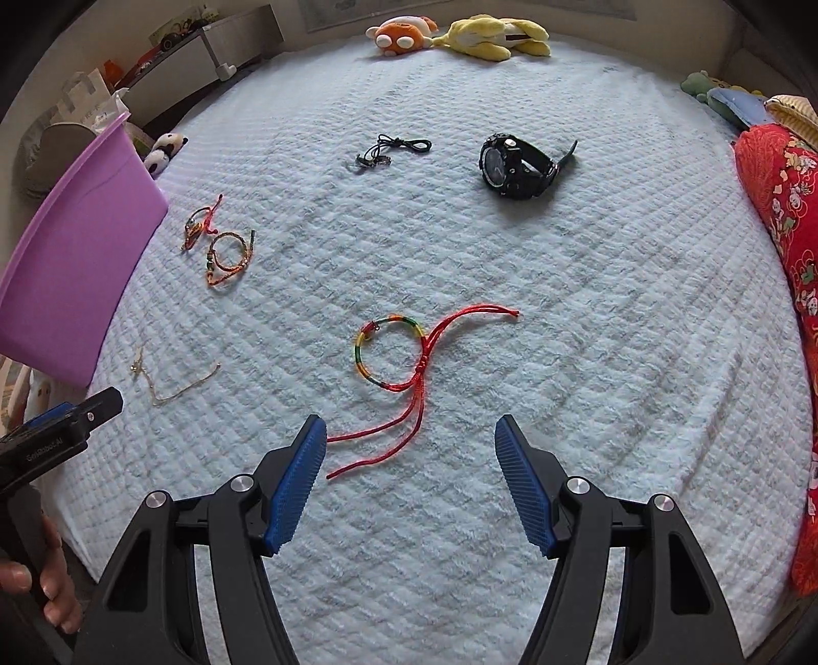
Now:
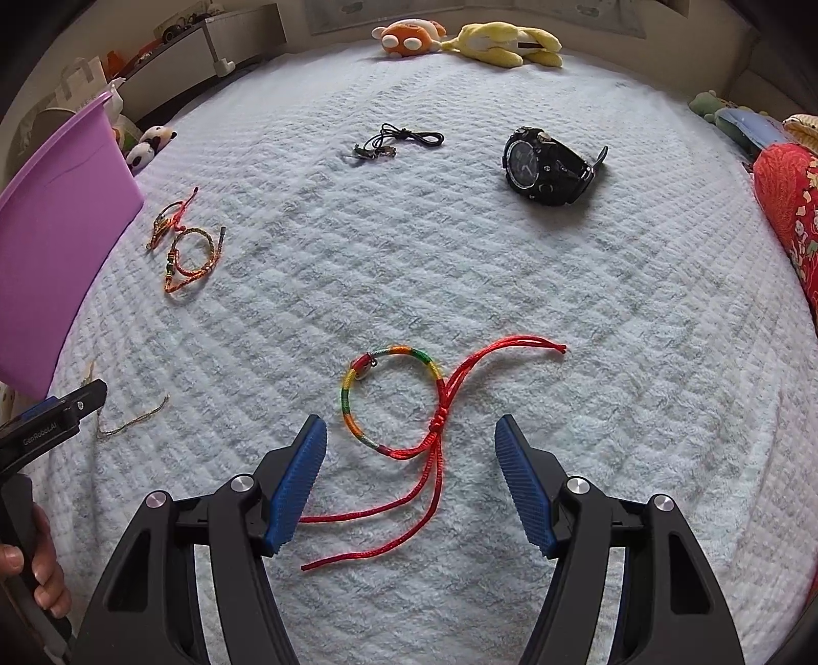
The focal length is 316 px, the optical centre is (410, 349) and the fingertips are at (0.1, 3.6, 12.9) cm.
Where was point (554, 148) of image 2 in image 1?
[520, 152]
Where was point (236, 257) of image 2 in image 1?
[268, 255]
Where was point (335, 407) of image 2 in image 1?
[351, 360]
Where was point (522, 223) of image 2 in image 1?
[491, 217]
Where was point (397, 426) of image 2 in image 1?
[394, 371]
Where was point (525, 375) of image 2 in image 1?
[486, 333]
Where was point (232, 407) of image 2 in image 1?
[274, 366]
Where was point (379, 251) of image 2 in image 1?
[379, 247]
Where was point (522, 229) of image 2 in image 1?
[491, 223]
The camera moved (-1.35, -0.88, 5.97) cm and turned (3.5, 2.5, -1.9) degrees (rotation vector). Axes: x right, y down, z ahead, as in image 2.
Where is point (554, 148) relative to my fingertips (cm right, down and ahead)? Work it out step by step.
Match in image 1: (520, 152)
Lens distortion: too large to triangulate
Estimated depth ≈ 16.9 cm
Right of the camera ≈ 10.0 cm
Down from the camera ≈ -13.9 cm
Offset = (right, down, depth) − fingertips = (10.0, -13.9, 16.9) − (0.1, 3.6, 12.9) = (9.9, -17.5, 4.0) cm
Between the fingers? no
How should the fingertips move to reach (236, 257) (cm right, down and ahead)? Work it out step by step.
Match in image 1: (268, 255)
Lens distortion: too large to triangulate
Estimated depth ≈ 18.8 cm
Right of the camera ≈ -12.0 cm
Down from the camera ≈ -6.3 cm
Offset = (right, down, depth) − fingertips = (-12.0, -6.3, 18.8) − (0.1, 3.6, 12.9) = (-12.1, -9.9, 5.9) cm
Between the fingers? no
